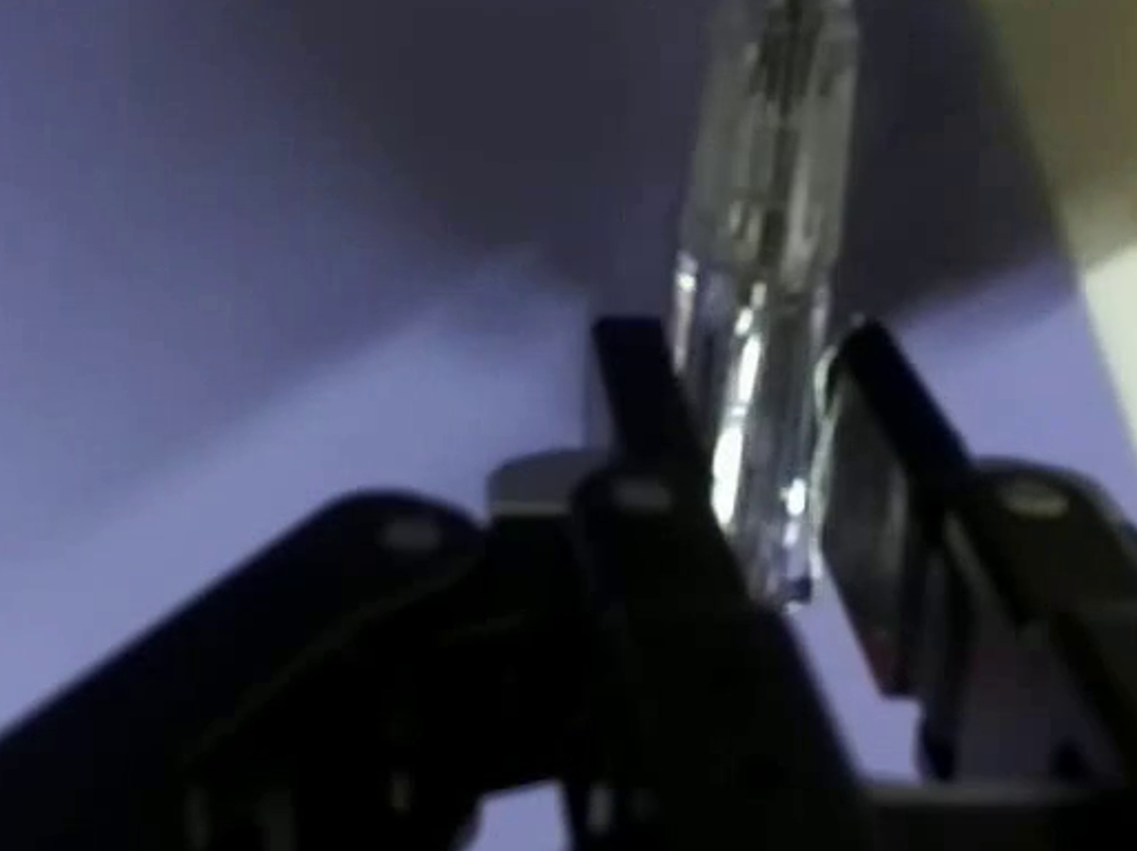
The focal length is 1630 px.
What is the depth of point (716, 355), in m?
0.164
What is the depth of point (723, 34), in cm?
16.2
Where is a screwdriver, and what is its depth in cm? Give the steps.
Location: (785, 87)
Edge pixels: (727, 16), (859, 27)
Apparent size = √((859 - 727)² + (27 - 16)²) = 132 px
Actual size ≈ 1.3 cm
Depth = focal length · actual size / apparent size = 1630 · 1.3 / 132 = 16.1 cm
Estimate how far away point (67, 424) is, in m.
0.178
